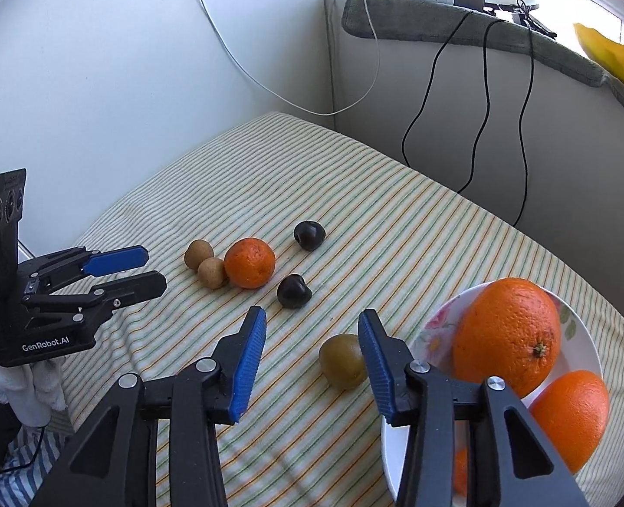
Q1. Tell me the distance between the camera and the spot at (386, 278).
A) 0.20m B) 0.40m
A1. A) 0.20m

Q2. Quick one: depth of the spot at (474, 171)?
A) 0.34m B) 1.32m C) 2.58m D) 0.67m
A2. A) 0.34m

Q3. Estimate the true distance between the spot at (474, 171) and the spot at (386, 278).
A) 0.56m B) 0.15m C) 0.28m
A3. C) 0.28m

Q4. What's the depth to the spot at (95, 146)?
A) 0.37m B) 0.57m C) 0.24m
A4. C) 0.24m

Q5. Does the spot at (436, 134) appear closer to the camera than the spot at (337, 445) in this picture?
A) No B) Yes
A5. A) No

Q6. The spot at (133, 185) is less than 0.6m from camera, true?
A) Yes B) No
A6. A) Yes

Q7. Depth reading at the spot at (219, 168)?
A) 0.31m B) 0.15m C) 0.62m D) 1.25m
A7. A) 0.31m

